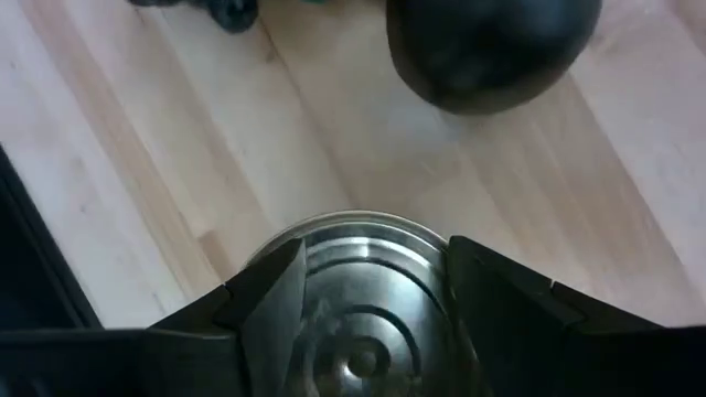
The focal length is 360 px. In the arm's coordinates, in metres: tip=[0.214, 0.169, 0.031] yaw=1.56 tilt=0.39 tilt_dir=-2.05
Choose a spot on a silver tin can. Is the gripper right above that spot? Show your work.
Silver tin can: pixel (359, 298)
Spot straight below the gripper: (385, 256)
Offset right in the picture ≈ -0.006 m
Offset up in the picture ≈ -0.012 m
Picture right, in the arm's axes = (cos(yaw), sin(yaw)) = (cos(1.56), sin(1.56)) = (0.011, 1.000)
Picture up, in the arm's axes = (-sin(yaw), cos(yaw)) = (-1.000, 0.011)
Move = offset right × picture right + offset up × picture up = -0.006 × (0.011, 1.000) + (-0.012) × (-1.000, 0.011) = (0.012, -0.006) m
Target = tip + move = (0.214, 0.169) + (0.012, -0.006) = (0.226, 0.163) m
Distance to move = √(0.012² + (-0.006)²) = 0.013 m
Lined up (within 0.02 m)? 0.013 < 0.02, so yes
